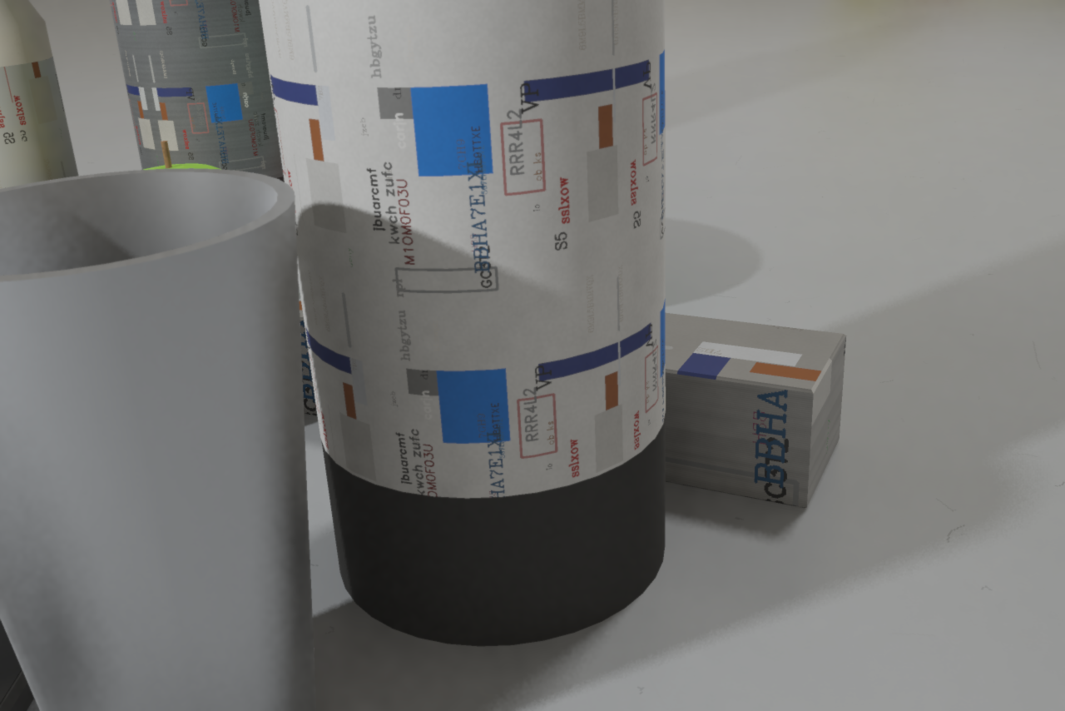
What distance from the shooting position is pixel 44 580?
0.174m

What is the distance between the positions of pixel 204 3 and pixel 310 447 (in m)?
0.256

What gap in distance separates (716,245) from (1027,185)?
210 millimetres

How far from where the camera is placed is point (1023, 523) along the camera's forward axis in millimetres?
287

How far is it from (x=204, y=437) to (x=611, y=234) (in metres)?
0.095

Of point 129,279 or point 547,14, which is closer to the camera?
point 129,279

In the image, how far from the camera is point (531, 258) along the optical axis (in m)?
0.215

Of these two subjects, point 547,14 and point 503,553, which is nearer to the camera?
point 547,14

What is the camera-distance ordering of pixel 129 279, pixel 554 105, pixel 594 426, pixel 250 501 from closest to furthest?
1. pixel 129 279
2. pixel 250 501
3. pixel 554 105
4. pixel 594 426

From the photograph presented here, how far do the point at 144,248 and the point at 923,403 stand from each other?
0.838 ft

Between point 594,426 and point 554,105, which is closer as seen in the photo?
point 554,105

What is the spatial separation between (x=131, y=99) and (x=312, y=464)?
282mm

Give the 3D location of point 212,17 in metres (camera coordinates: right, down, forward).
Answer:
(-0.150, -0.158, 0.499)

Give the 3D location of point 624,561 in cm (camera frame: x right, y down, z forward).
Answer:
(2.2, 4.9, 25.5)

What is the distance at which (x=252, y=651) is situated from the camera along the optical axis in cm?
19.3

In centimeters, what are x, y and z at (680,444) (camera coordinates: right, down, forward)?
(4.3, 2.6, 30.9)

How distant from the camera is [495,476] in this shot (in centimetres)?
23.2

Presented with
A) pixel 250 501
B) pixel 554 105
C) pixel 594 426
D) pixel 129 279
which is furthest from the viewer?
pixel 594 426

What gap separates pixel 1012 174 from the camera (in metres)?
0.632

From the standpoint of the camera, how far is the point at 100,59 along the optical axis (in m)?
1.454

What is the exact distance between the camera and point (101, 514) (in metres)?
0.168

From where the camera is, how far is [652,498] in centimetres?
26.1

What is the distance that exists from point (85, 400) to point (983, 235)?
471 millimetres
